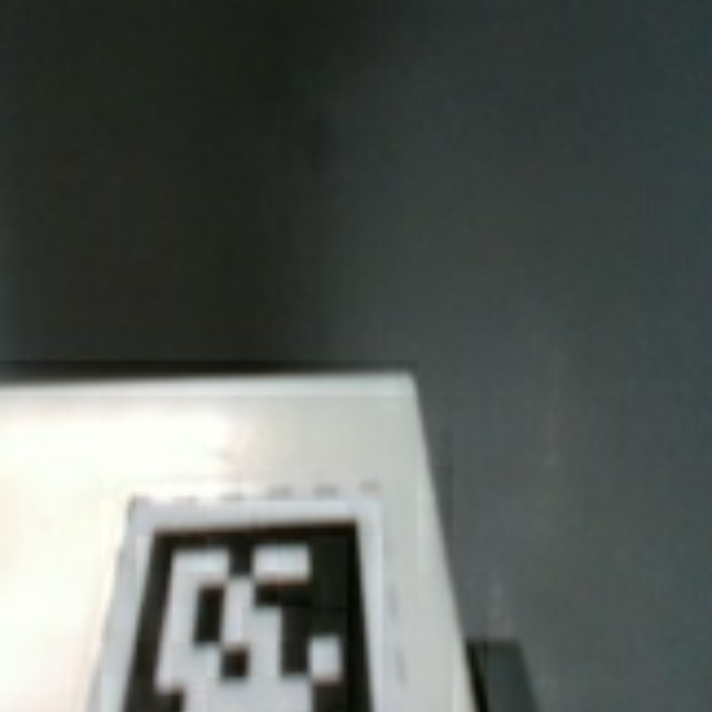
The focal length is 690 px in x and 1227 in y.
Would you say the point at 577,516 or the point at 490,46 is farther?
the point at 577,516

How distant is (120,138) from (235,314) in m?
0.028

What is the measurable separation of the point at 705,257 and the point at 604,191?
0.021 meters

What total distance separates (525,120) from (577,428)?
38mm

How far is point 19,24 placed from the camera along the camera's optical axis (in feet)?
0.390

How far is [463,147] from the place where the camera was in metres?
0.127

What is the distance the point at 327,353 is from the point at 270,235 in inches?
0.69

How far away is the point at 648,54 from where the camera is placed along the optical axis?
125 mm

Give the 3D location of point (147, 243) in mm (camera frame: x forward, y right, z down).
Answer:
(129, -39, -12)

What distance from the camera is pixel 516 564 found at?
0.488 feet

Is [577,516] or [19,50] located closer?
[19,50]

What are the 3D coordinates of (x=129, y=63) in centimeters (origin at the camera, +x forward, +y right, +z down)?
(12.1, -4.0, -2.9)

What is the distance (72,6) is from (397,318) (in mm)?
67

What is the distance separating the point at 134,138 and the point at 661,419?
107mm

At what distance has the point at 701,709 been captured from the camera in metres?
0.158

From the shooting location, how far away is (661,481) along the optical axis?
145mm

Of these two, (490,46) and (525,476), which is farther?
(525,476)

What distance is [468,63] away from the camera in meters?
0.124

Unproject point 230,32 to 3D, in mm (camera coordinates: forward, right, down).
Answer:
(121, -22, -32)

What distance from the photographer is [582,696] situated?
15.7 centimetres

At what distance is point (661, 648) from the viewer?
0.154 meters
